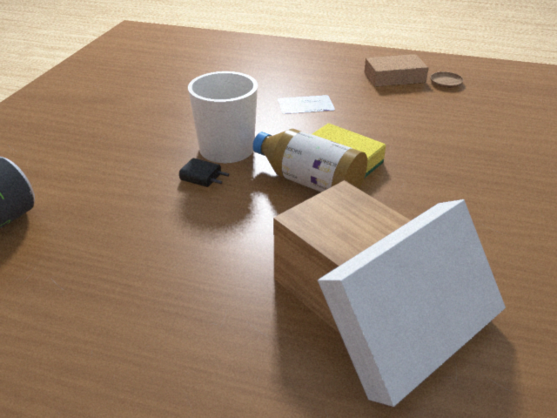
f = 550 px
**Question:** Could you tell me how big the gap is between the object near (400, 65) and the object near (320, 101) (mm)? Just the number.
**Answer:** 91

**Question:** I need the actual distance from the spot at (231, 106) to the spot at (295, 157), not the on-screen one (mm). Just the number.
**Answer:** 108

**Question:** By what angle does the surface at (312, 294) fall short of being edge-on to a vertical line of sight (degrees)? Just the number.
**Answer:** 0

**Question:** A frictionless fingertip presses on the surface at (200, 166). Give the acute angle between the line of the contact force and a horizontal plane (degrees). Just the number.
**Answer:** 90

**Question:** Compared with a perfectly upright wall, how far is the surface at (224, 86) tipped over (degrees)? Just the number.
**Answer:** 4

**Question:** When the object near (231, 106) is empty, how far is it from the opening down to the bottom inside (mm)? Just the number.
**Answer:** 93

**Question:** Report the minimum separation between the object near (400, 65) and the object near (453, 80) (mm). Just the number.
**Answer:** 6

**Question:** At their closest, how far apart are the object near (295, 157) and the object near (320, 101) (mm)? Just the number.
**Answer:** 136

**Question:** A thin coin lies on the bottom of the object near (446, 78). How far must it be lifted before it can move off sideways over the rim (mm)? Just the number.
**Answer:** 7

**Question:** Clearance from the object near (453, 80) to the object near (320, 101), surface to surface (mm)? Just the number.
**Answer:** 189

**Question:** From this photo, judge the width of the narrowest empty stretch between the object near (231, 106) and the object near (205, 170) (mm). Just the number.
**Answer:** 21

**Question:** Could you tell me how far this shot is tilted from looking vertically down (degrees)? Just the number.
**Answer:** 53

